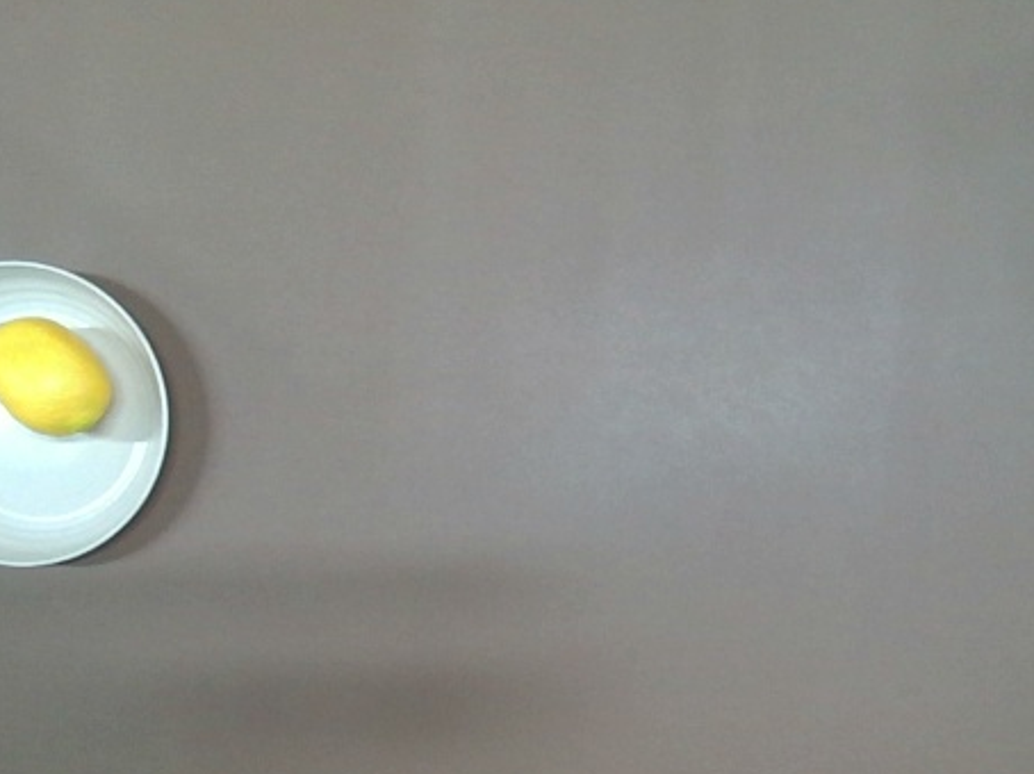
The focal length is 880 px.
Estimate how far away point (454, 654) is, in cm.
60.0
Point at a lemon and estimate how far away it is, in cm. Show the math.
Pixel: (44, 372)
Endpoints: (9, 412), (81, 339)
Span in the image = √((81 - 9)² + (412 - 339)²) = 103 px
Physical span ≈ 6.2 cm
Depth = focal length × physical span / span in the image = 880 × 6.2 / 103 = 53.0 cm
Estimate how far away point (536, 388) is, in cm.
58.8
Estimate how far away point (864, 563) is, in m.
0.591
